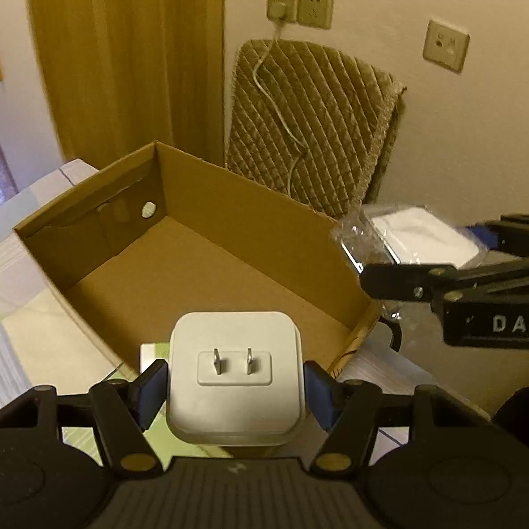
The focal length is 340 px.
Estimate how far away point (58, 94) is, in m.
0.500
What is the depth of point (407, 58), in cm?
48.5
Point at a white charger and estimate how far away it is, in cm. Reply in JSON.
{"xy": [236, 390], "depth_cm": 12.7}
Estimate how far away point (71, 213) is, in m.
0.346
